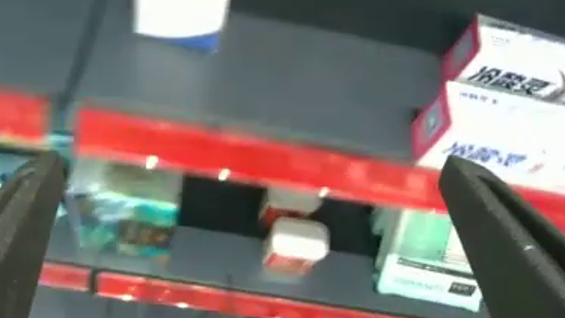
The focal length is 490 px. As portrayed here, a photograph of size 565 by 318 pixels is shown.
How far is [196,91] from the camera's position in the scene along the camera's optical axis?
0.402 metres

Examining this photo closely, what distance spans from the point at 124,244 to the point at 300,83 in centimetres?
37.5

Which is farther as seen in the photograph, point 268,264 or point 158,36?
point 268,264

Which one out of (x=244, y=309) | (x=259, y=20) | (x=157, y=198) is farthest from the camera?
(x=244, y=309)

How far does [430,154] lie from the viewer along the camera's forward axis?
0.416 metres

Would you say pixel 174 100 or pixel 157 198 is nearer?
pixel 174 100

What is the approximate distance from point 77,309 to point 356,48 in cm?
80.2

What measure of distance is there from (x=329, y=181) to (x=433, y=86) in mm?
145

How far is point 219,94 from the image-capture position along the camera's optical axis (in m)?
0.407

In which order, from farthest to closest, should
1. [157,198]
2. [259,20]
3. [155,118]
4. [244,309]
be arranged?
1. [244,309]
2. [157,198]
3. [259,20]
4. [155,118]

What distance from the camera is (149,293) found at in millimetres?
710

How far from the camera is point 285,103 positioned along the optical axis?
42.2 cm

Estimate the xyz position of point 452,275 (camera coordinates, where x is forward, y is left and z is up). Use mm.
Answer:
(810, -268, -186)

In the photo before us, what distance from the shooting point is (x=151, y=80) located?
395mm

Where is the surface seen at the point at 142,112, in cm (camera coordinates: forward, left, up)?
(37.6, 10.9, 3.6)

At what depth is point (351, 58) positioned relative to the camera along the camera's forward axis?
475 mm

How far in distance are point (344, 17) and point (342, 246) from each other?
44.0 centimetres

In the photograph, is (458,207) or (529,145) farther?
(529,145)

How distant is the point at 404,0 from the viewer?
1.774 feet

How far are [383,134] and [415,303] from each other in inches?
18.76

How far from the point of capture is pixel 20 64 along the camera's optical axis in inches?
14.41

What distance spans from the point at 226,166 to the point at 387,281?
479 mm

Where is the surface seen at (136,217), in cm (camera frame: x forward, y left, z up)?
(59.0, 18.1, -7.3)
